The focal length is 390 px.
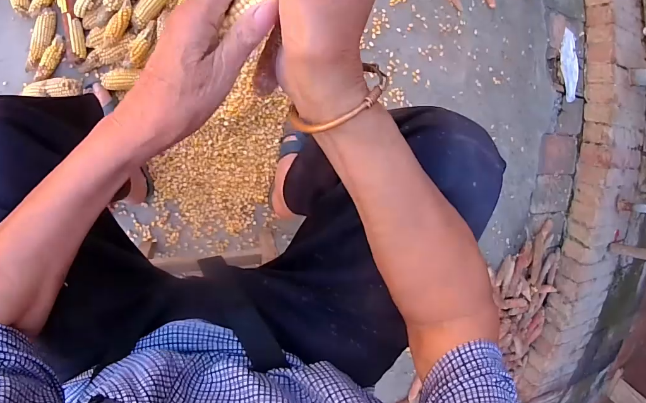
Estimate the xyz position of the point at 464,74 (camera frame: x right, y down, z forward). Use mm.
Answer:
(329, -275, 809)

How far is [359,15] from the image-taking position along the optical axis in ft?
0.68

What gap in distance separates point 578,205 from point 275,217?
88.6cm

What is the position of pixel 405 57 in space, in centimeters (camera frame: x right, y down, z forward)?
(18.1, -29.4, 76.3)

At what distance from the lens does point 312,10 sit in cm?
19.0

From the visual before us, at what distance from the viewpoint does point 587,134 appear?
0.93 meters

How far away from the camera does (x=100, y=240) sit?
14.79 inches

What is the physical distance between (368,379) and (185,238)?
19.10 inches

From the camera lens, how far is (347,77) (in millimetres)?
219

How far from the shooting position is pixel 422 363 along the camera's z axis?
1.029 feet

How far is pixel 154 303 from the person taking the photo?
0.37m

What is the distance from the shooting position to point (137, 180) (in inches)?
26.41

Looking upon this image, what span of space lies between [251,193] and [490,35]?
2.148 ft

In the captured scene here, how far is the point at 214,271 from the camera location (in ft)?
1.41

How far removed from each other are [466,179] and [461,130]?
0.148 ft

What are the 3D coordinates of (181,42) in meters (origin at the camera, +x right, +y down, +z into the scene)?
(-0.080, -0.091, 0.199)
